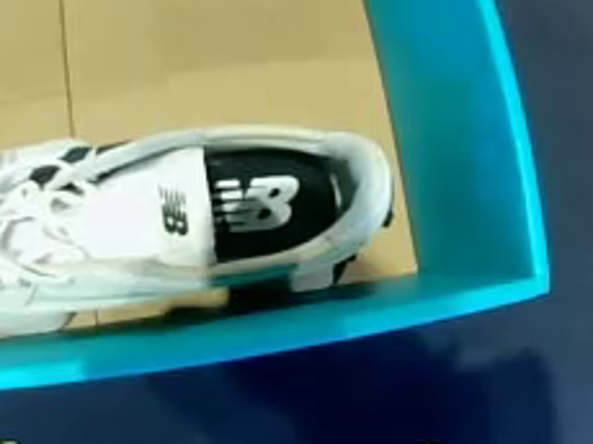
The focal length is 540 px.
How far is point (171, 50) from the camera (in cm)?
34.0
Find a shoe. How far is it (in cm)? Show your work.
Position in the image: (34, 236)
Edges: (129, 142), (137, 302)
Size in pixels = sqrt((137 - 129)**2 + (302 - 142)**2) = 160 px
Real size ~ 7.3 cm
Depth = focal length * real size / size in pixels = 540 * 7.3 / 160 = 24.6 cm
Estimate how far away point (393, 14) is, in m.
0.307
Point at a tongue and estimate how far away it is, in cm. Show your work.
Position in the image: (148, 210)
Edges: (139, 163), (139, 259)
Size in pixels = 259 - 163 = 96 px
Real size ~ 4.4 cm
Depth = focal length * real size / size in pixels = 540 * 4.4 / 96 = 24.8 cm
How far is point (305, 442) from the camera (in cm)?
34.2
